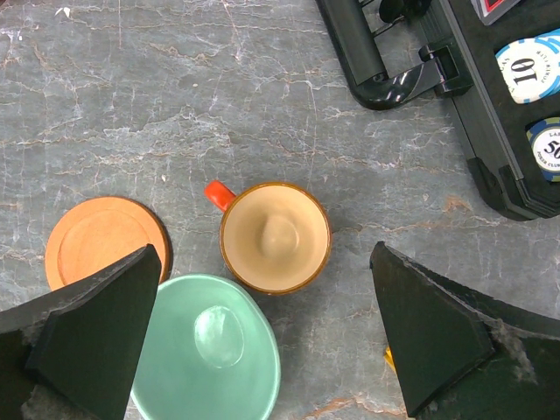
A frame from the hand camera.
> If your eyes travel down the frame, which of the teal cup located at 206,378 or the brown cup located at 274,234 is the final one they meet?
the teal cup
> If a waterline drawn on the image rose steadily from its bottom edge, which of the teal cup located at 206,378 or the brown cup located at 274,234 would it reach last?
the brown cup
